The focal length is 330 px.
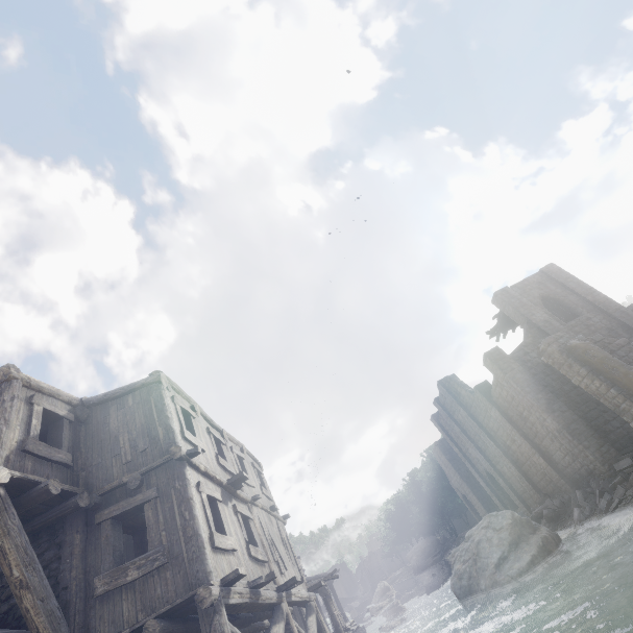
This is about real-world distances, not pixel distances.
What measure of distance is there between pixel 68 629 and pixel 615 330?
31.4 metres

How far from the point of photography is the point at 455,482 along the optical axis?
147 feet

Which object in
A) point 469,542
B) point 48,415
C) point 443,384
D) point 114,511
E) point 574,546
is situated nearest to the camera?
point 114,511

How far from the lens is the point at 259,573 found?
9017 mm

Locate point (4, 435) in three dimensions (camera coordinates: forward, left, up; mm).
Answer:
(6467, 6067, -2309)

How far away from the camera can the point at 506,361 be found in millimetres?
23586

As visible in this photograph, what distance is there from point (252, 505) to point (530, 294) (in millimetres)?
26104

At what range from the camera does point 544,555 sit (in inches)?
675

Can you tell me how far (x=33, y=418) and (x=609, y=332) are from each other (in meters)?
31.5

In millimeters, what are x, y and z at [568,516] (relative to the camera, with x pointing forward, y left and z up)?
(22187, -16405, -13017)

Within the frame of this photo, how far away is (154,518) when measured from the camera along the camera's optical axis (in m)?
7.03

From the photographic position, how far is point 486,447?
32255mm

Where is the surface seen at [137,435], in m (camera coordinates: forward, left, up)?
(8.35, 4.49, -2.97)

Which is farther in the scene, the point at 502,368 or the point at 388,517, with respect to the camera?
the point at 388,517

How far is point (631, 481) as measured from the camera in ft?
57.0

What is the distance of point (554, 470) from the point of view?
2340 cm

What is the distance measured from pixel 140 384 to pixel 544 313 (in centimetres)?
2738

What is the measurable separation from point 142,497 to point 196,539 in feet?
5.27

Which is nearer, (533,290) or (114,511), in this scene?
(114,511)

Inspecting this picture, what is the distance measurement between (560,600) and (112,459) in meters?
17.9

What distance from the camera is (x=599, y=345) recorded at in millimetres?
18469

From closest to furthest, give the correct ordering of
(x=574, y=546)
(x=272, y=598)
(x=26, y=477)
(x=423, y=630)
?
1. (x=26, y=477)
2. (x=272, y=598)
3. (x=574, y=546)
4. (x=423, y=630)

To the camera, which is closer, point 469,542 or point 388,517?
point 469,542
